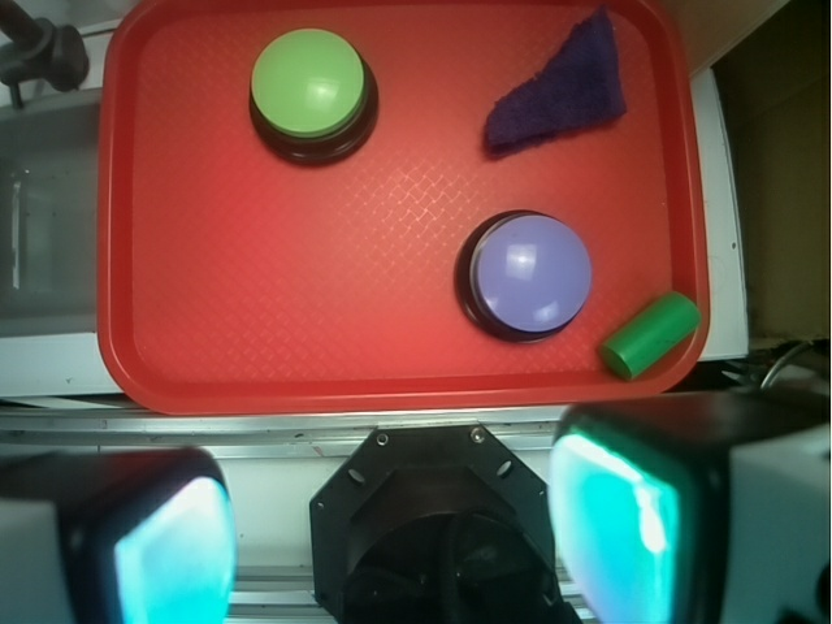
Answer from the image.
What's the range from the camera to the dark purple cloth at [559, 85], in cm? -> ~27.9 centimetres.
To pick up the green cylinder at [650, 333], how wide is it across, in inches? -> ~1.2 inches.
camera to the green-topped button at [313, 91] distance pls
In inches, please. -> ~10.1 inches.
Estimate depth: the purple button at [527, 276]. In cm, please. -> ~26.1 centimetres.
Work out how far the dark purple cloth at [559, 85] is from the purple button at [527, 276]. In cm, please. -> ~13.6 centimetres.
